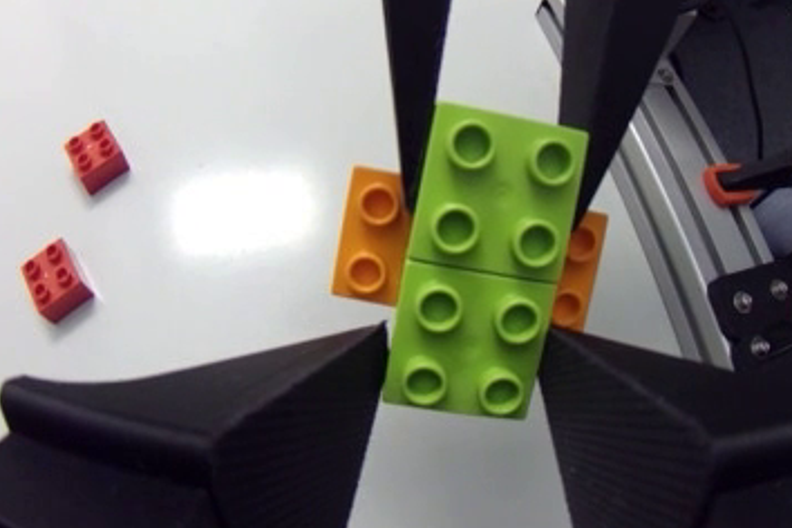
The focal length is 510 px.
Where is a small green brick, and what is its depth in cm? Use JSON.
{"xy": [504, 168], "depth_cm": 9.8}
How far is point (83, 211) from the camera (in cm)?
23.8
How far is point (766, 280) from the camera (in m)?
0.27
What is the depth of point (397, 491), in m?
0.21
